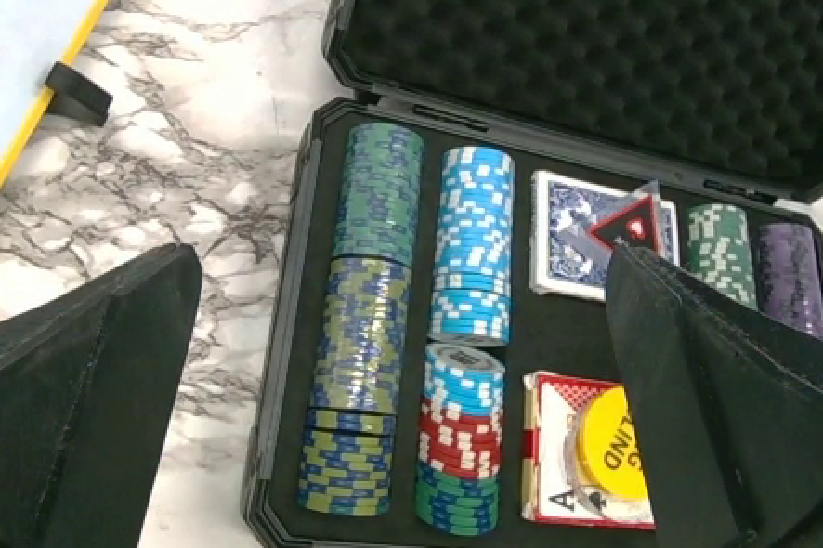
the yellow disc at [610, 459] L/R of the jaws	right
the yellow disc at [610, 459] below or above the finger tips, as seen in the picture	below
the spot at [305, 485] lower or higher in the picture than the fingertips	lower
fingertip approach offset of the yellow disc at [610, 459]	3 cm
